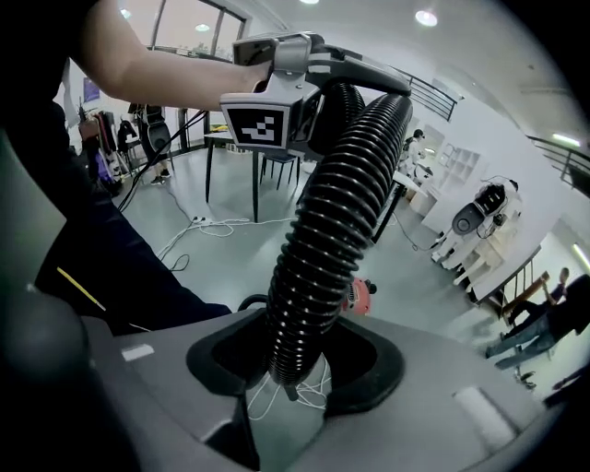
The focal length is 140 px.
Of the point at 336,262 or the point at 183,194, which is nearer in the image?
the point at 336,262

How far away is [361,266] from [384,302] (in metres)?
0.378

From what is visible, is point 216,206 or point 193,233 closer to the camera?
point 193,233

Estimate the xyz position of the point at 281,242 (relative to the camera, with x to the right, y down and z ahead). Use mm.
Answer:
(-114, 27, 1233)

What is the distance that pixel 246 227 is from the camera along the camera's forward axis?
128.6 cm

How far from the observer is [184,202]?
1.382m

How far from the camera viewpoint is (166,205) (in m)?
1.290

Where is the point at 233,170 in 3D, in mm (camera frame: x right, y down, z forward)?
(-1092, -1258, 2241)

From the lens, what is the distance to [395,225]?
77.06 inches

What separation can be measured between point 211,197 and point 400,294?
2.290 metres

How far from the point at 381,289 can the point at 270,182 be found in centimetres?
201.7

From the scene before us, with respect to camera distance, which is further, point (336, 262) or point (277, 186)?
point (277, 186)

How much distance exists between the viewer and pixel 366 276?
1149 millimetres

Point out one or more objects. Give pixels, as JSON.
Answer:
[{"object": "vacuum hose", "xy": [335, 222]}]

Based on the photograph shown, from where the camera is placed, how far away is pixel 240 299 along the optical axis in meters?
0.824

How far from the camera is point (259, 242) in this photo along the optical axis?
1182 mm

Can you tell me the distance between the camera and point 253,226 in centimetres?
131.1

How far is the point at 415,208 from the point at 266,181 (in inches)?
132.41
